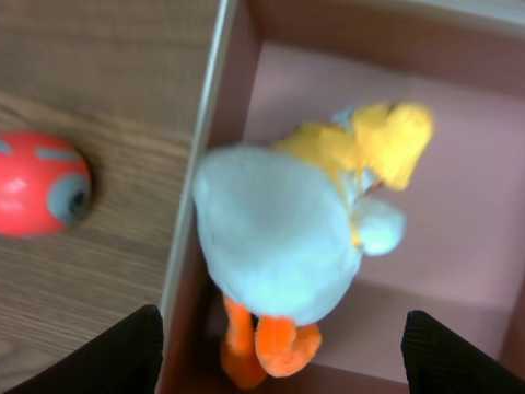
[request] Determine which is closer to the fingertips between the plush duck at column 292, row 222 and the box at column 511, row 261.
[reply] plush duck
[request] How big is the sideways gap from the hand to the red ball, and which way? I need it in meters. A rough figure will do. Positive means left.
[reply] 0.13
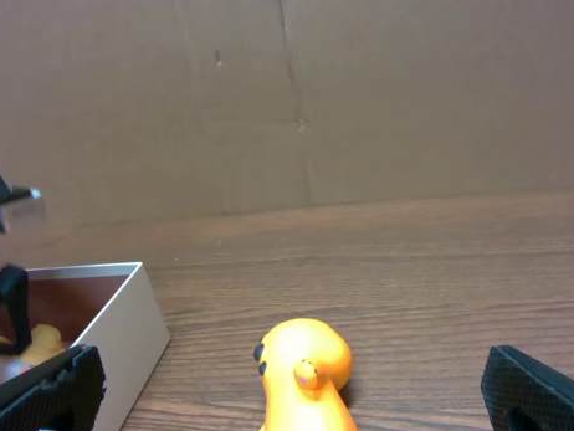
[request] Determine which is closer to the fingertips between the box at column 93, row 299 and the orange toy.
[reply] orange toy
